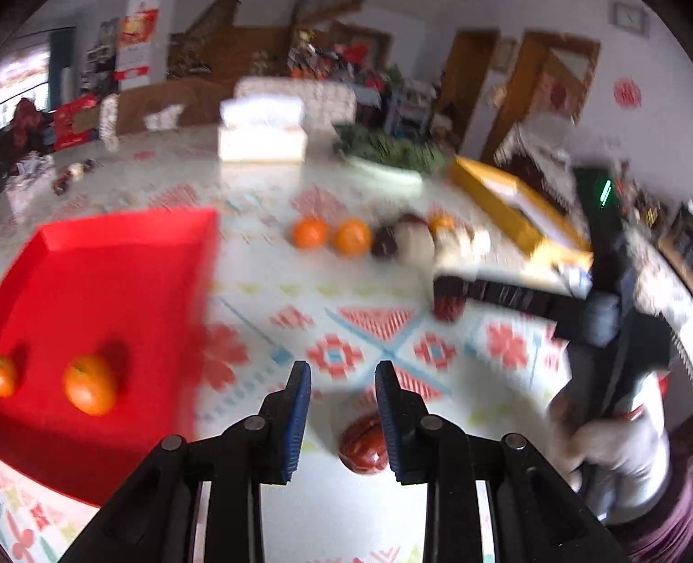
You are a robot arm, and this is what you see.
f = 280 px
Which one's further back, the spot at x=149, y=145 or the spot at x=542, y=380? spot at x=149, y=145
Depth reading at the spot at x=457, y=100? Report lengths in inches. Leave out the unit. 113.3
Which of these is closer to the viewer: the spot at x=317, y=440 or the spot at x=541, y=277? spot at x=317, y=440
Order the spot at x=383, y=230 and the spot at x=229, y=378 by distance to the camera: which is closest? spot at x=229, y=378
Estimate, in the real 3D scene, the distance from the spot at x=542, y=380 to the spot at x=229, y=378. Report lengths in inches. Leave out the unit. 10.1
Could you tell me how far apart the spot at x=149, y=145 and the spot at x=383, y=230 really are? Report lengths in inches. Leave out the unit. 21.4
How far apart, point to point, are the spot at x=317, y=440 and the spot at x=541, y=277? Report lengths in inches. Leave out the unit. 14.7
